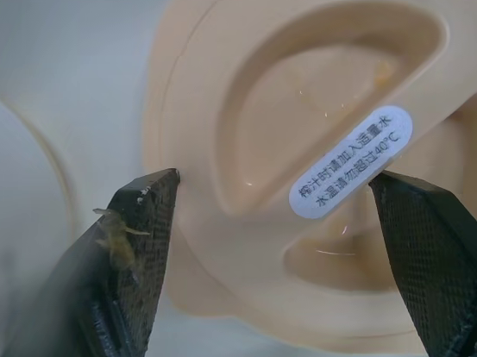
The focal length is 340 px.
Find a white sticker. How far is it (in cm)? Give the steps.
Position in the image: (383, 134)
Endpoints: (296, 213), (407, 113)
Size in pixels = sqrt((407 - 296)^2 + (213 - 113)^2) = 149 px
True size: about 3.7 cm
Distance from the camera = focal length * true size / size in pixels = 340 * 3.7 / 149 = 8.4 cm
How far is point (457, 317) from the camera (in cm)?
6.3
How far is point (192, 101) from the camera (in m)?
0.10
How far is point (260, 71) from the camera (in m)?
0.10
